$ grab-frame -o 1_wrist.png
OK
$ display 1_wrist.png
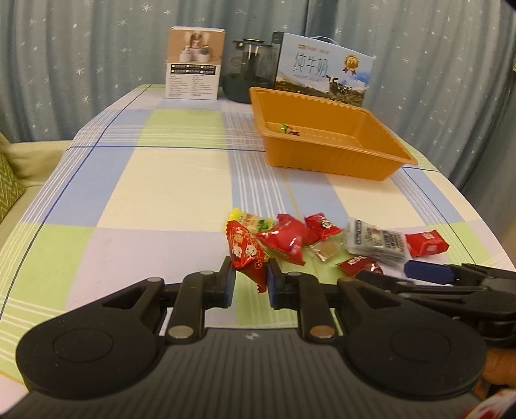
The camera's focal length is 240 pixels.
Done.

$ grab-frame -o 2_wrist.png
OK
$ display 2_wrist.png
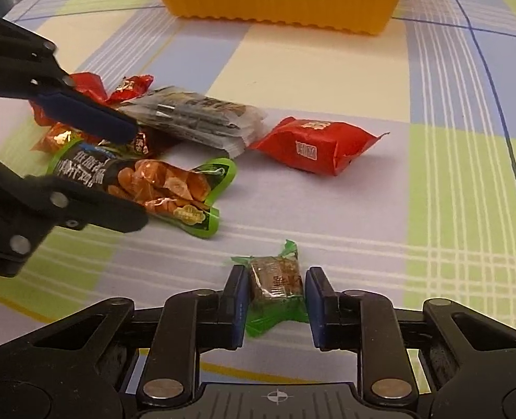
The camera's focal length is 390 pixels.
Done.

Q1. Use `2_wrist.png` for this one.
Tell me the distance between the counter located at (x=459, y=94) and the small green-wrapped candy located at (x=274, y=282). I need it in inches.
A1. About 8.6 inches

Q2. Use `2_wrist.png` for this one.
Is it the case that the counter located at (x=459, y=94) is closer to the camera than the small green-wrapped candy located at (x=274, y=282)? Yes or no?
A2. No

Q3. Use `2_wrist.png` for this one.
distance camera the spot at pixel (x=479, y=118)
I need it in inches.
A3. About 9.4 inches

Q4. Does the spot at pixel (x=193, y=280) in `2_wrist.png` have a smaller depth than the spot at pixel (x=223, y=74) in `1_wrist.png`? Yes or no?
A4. Yes

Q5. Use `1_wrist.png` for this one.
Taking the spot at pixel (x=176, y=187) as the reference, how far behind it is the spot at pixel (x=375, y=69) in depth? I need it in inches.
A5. About 17.2 inches

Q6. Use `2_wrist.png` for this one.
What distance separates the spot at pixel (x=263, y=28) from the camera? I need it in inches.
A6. About 13.2 inches

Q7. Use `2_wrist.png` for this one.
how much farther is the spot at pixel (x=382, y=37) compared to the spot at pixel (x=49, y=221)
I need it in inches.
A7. About 7.0 inches

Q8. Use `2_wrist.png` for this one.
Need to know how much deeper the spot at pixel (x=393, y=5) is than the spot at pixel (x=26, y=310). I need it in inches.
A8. About 3.8 inches

